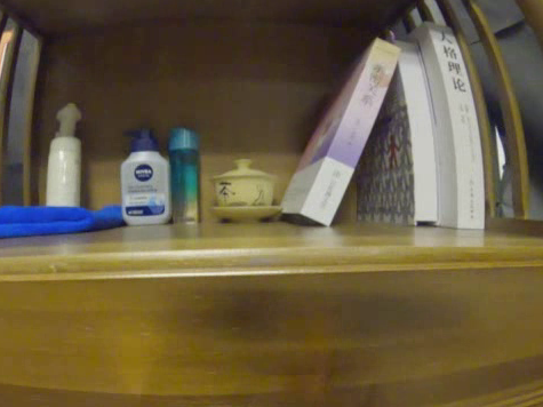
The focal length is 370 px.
Which one is closer up, the white pump bottle at (63,162) or the folded blue cloth at (39,222)?

The folded blue cloth

I'd like the distance from the camera to the pale box at (343,133). Measure in m. No need to be exact.

0.33 m

Under 0.2 m from the camera, the spot at (15,280)? (Y/N)

Y

Distance of the spot at (96,313) from the lens (m)? No need to be exact.

0.12 m

What's the distance from my viewpoint to the slim teal bottle at (185,175) (m)? No need to be exact.

0.46 m

